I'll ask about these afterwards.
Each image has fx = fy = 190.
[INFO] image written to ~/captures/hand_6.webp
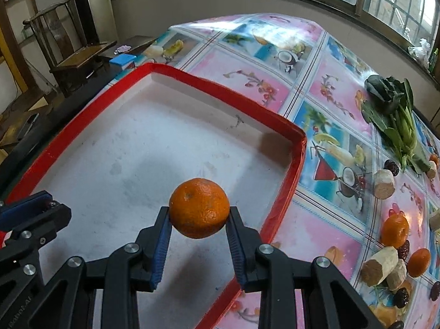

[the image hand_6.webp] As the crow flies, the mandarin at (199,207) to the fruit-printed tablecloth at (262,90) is 177 mm.
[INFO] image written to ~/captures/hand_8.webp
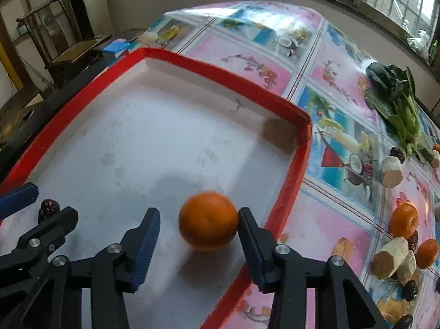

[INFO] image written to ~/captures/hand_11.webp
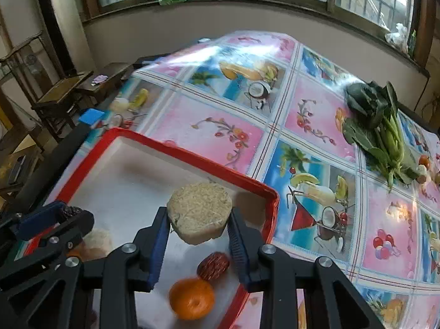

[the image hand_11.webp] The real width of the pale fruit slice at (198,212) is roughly 36 mm.
